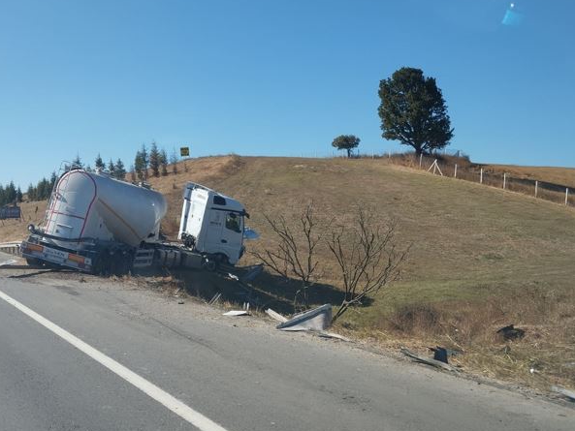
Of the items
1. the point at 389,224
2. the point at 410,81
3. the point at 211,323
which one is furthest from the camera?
the point at 410,81

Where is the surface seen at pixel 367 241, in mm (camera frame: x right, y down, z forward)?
(2237, 744, 19246)

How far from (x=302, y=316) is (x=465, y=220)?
36.3m

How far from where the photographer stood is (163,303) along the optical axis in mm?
14792

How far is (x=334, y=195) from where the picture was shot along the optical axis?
5454 cm

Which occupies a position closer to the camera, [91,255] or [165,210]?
[91,255]

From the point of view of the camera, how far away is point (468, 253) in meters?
37.9

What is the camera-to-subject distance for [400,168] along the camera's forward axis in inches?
2710

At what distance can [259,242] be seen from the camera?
3991 cm

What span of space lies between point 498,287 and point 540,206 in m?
29.7

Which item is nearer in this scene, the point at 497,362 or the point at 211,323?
the point at 497,362

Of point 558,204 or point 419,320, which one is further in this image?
point 558,204

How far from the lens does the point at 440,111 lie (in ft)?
252

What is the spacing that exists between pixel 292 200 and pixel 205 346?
43.4m

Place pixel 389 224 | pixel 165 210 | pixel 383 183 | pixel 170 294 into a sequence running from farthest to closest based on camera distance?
pixel 383 183 > pixel 389 224 > pixel 165 210 > pixel 170 294

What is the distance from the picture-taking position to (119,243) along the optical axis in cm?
2412

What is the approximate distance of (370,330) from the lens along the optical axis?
1350 centimetres

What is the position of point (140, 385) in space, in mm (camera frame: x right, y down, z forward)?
(-1628, 1887, 7323)

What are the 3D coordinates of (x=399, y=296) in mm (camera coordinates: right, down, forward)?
(3850, 2802, 23395)

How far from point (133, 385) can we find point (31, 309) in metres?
6.89

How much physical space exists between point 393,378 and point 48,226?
17.4 metres

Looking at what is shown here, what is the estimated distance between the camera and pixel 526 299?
1687 cm

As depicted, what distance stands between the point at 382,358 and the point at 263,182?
51.0 m
